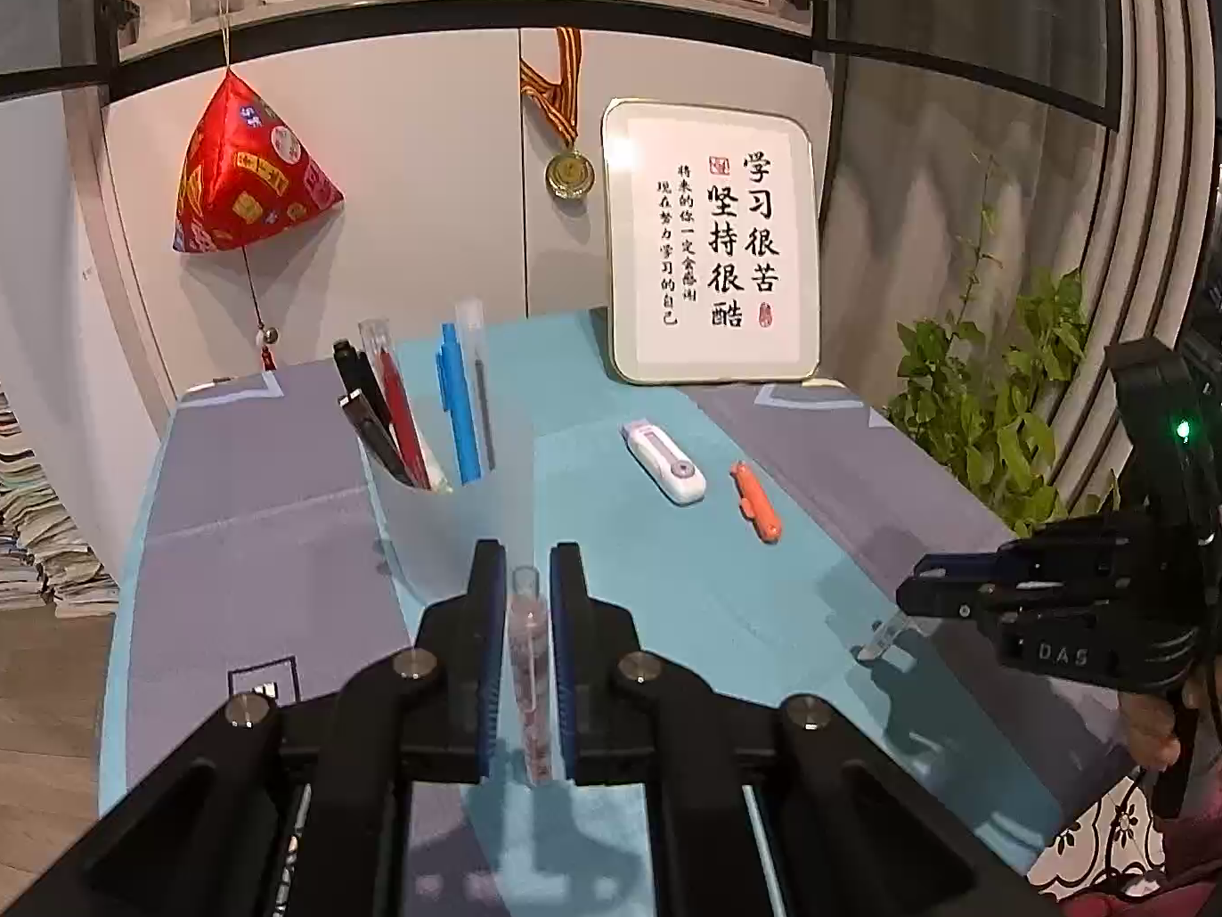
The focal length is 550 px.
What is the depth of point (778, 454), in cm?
36.9
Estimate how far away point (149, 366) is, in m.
0.599
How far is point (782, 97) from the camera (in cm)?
67.9
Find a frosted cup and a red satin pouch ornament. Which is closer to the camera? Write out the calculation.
Frosted cup: pixel (435, 532), depth ≈ 22.6 cm
Red satin pouch ornament: pixel (252, 182), depth ≈ 43.1 cm
Depths: 22.6 < 43.1
Answer: frosted cup
